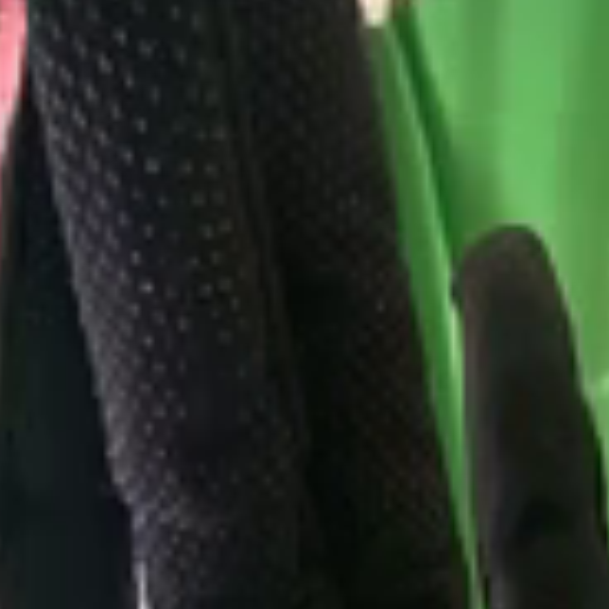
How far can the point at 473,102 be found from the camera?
1.34 metres

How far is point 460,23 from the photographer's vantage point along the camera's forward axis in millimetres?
1333

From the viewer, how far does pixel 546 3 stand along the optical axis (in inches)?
49.31

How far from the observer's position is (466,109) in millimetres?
1351

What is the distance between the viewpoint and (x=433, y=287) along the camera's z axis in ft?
4.66
